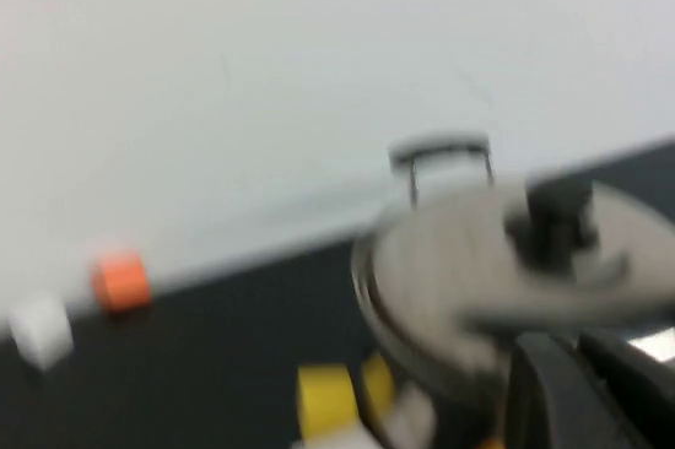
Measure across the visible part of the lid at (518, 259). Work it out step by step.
Actual size: about 13.5 cm
Edges: (465, 400), (548, 184)
Apparent size = sqrt((548 - 465)^2 + (400 - 184)^2) = 231 px
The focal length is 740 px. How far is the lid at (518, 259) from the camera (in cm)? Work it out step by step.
Depth = focal length * actual size / apparent size = 740 * 13.5 / 231 = 43.2 cm
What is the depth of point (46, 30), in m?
0.55
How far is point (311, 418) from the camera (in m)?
0.51
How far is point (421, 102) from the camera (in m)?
0.72
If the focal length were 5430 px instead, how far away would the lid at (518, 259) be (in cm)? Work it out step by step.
Depth = focal length * actual size / apparent size = 5430 * 13.5 / 231 = 317.3 cm
